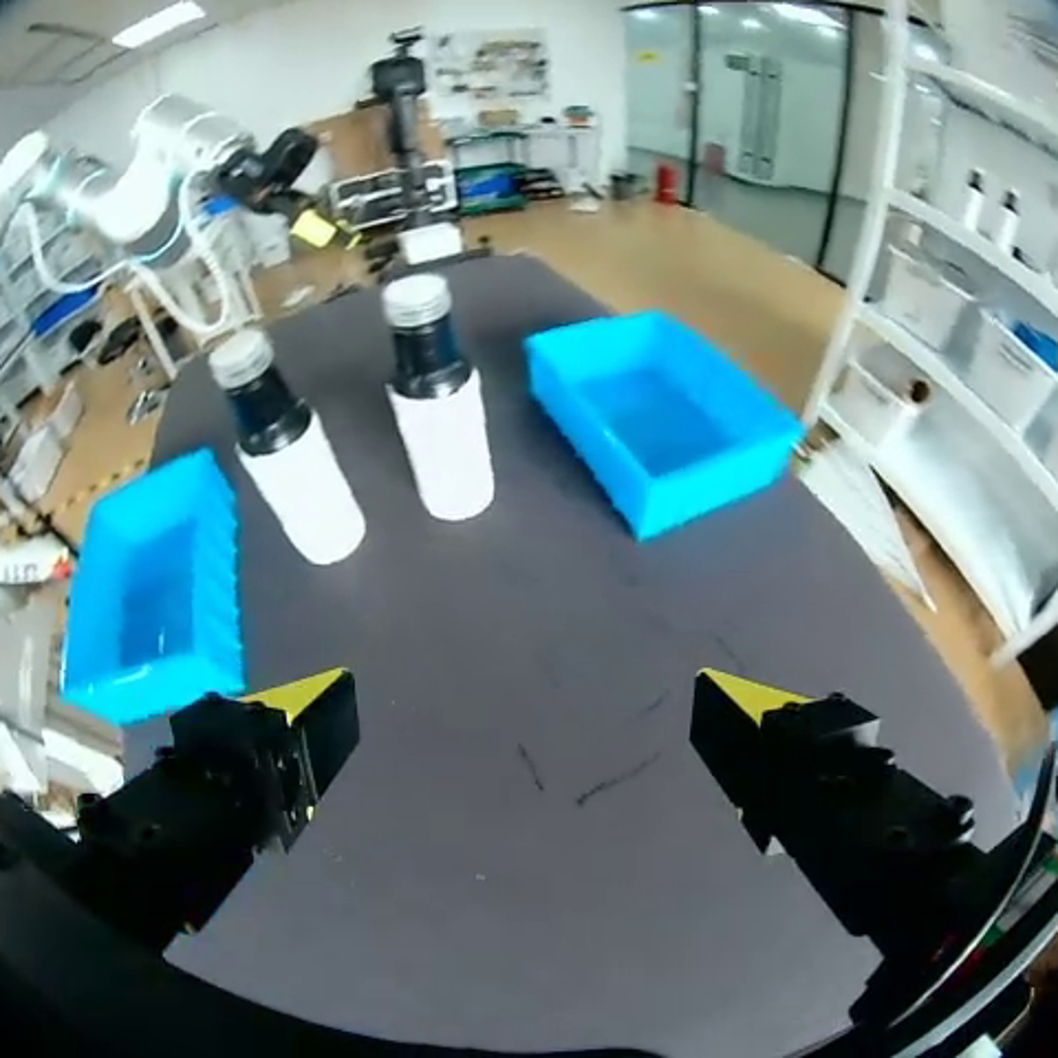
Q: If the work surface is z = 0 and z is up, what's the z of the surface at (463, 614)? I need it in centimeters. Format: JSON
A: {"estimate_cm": 0.0}
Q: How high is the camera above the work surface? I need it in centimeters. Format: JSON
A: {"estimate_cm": 31.2}
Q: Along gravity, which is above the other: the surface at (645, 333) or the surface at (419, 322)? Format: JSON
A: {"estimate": "surface at (419, 322)"}
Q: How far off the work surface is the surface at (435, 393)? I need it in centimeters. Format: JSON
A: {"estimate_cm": 13.0}
